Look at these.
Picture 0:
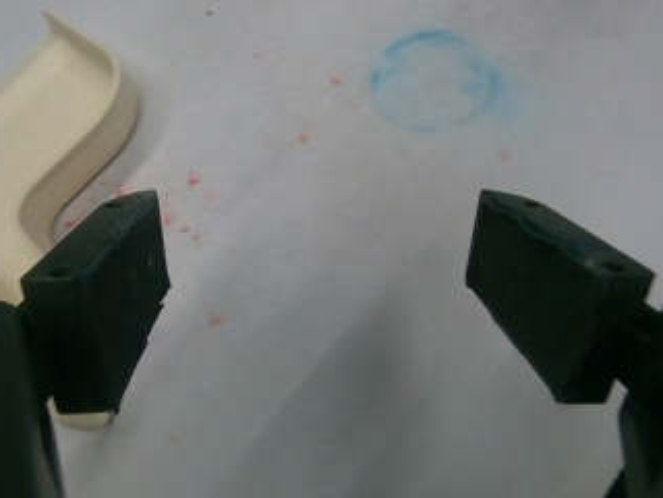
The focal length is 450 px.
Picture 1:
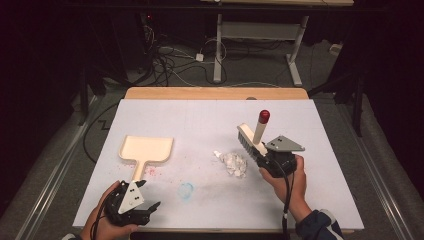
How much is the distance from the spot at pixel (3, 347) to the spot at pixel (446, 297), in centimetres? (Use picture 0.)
11

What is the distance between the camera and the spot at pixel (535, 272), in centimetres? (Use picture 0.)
9

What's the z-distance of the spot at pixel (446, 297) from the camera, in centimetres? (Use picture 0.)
14

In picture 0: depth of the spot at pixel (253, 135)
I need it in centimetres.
18

